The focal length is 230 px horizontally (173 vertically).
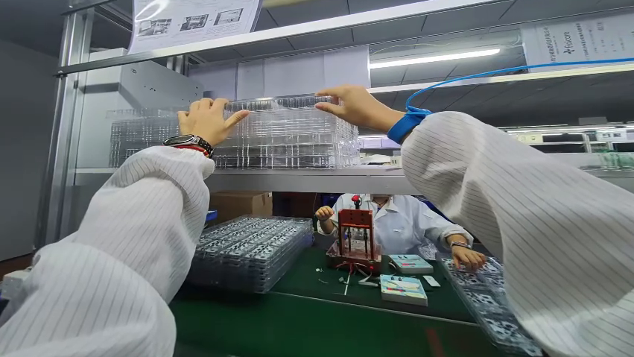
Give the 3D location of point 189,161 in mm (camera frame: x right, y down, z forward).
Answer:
(-141, -24, 248)

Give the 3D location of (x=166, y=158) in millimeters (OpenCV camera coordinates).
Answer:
(-159, -28, 235)

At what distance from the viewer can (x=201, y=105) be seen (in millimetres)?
359

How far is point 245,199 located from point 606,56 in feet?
7.978

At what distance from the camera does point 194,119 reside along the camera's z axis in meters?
0.339

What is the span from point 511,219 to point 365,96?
0.222 meters

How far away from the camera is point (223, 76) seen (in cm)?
93.6

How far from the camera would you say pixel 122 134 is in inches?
19.07

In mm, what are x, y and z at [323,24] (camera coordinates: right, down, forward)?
(12, -307, 298)

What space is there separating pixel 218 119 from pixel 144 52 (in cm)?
33.0

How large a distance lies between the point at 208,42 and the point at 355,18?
0.284 metres

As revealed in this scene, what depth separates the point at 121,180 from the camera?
0.244m

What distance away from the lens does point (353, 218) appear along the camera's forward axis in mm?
994

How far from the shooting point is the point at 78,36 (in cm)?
48.9

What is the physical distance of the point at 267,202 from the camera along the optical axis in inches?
108.67

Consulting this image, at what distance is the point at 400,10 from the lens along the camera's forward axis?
10.84 inches
